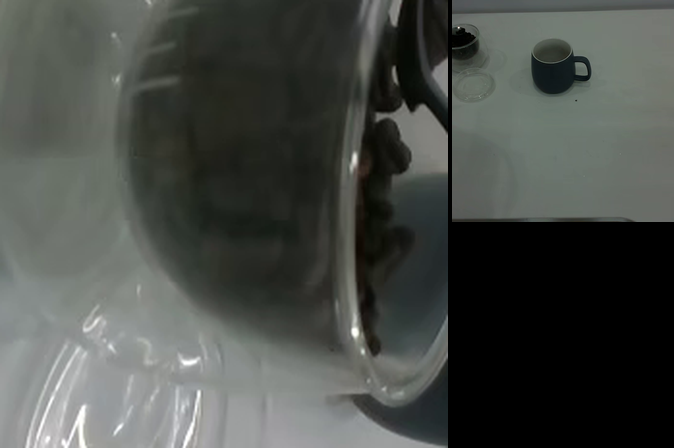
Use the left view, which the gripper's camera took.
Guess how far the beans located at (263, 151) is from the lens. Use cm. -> 19.6 centimetres
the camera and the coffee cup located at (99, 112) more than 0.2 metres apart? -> yes
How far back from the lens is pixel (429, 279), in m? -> 0.235 metres
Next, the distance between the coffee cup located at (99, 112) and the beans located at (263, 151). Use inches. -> 2.9 inches
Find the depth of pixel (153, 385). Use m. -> 0.302 metres
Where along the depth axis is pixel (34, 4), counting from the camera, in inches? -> 9.2 inches
